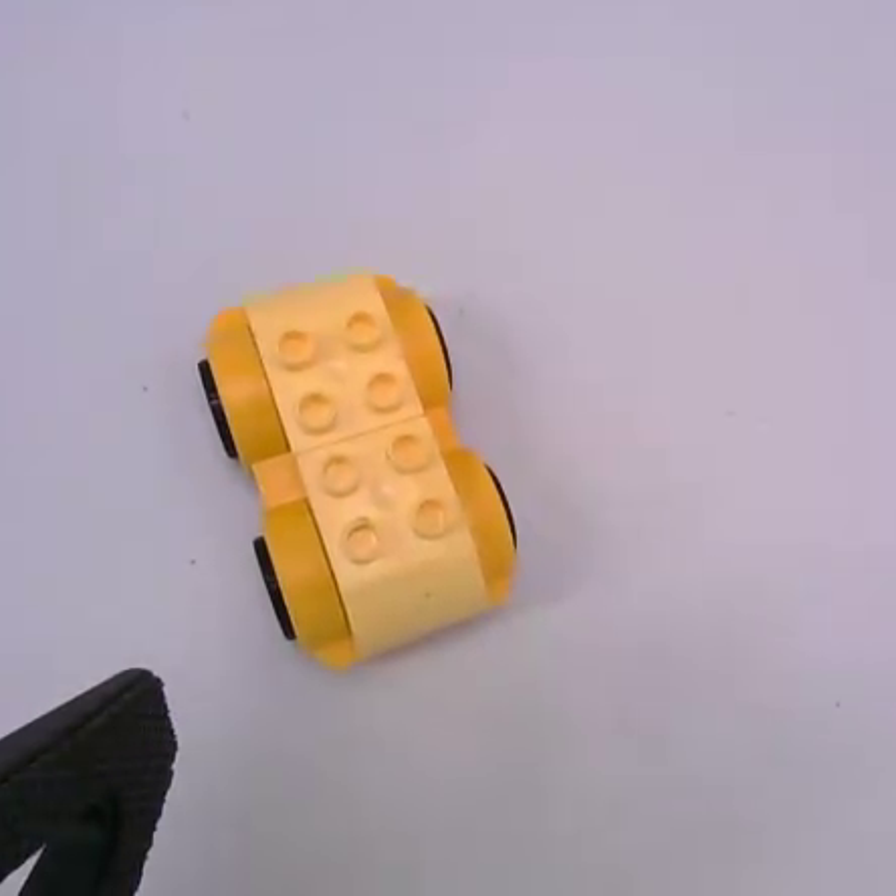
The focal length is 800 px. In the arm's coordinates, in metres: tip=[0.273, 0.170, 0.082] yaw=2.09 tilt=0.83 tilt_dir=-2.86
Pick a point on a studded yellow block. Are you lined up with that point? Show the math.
Studded yellow block: at (386, 543)
Going straight down, the gripper lands at: (433, 706)
Gap right in the picture ≈ -0.017 m
Gap up in the picture ≈ 0.035 m
Picture right, in the arm's axes = (cos(yaw), sin(yaw)) = (cos(2.09), sin(2.09)) = (-0.496, 0.868)
Picture up, in the arm's axes = (-sin(yaw), cos(yaw)) = (-0.868, -0.496)
Move = gap right · picture right + gap up · picture up = -0.017 · (-0.496, 0.868) + 0.035 · (-0.868, -0.496) = (-0.022, -0.032) m
New position = tip + move = (0.273, 0.170) + (-0.022, -0.032) = (0.251, 0.138) m
Distance to move = √((-0.022)² + (-0.032)²) = 0.039 m
Lined up (within 0.02 m)? 0.039 ≥ 0.02, so no
